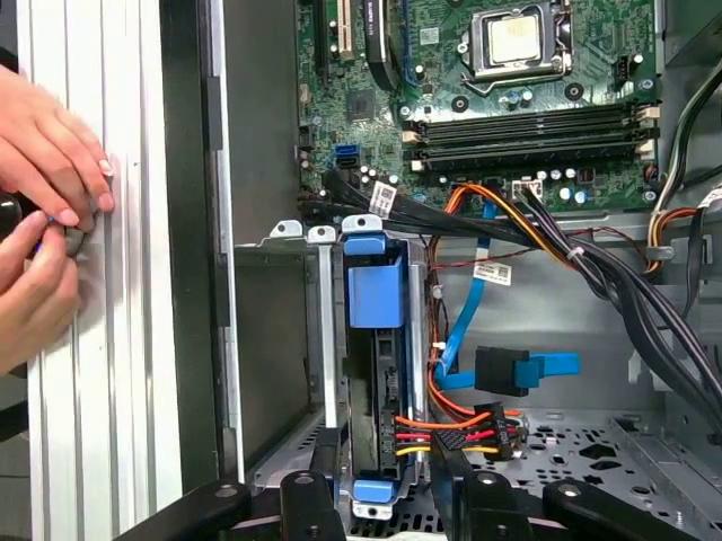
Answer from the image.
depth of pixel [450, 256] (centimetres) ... 32
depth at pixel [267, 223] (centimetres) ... 27
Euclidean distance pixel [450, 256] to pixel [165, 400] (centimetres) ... 29
